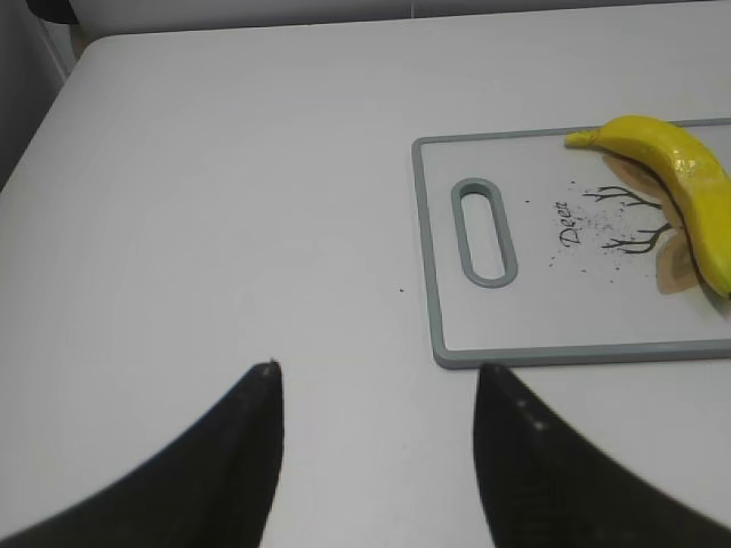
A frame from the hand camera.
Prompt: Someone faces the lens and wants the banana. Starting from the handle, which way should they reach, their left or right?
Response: left

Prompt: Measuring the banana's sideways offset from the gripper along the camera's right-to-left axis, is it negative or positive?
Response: negative

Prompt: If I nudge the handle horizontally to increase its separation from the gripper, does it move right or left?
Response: right

